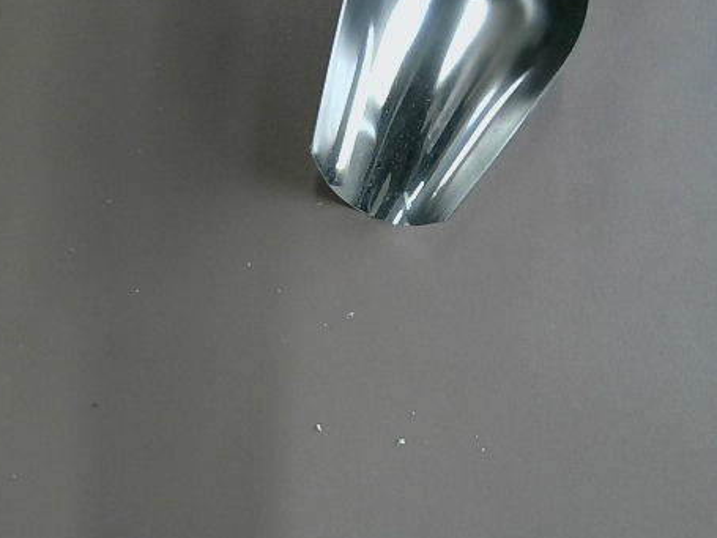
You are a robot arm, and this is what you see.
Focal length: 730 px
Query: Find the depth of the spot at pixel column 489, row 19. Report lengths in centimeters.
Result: 32 centimeters from the camera.
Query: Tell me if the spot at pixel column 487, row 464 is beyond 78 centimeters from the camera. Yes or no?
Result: No
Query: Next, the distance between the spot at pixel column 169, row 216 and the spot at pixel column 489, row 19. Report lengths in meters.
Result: Approximately 0.17 meters.
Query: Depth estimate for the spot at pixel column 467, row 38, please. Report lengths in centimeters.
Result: Depth: 32 centimeters.
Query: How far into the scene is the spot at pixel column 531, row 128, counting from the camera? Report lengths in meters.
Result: 0.34 meters from the camera.
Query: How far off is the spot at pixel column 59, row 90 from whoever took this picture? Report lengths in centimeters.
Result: Roughly 34 centimeters from the viewpoint.
